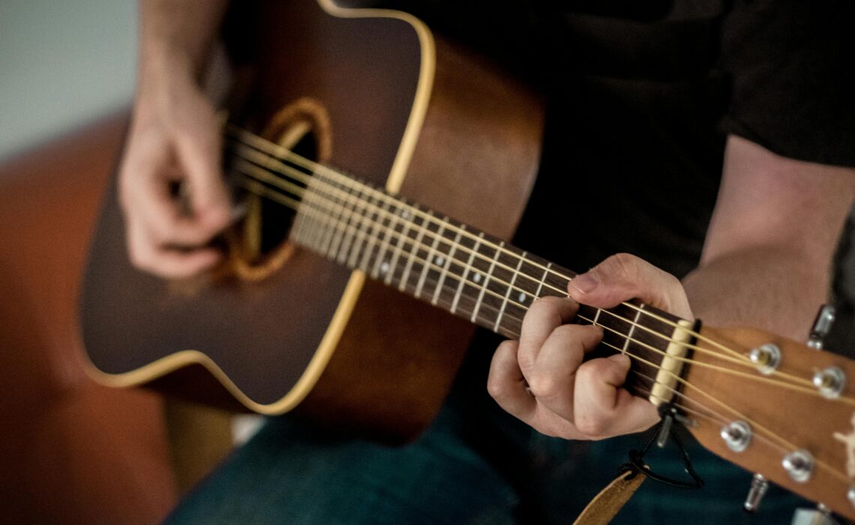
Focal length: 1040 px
The width of the guitar neck is 4.4 centimetres.
When the guitar neck and the guitar sound hole are compared by distance to the camera, the closer is the guitar neck.
The actual distance between the guitar sound hole at [268, 190] and the guitar neck at [459, 266] is close to 26.5 centimetres.
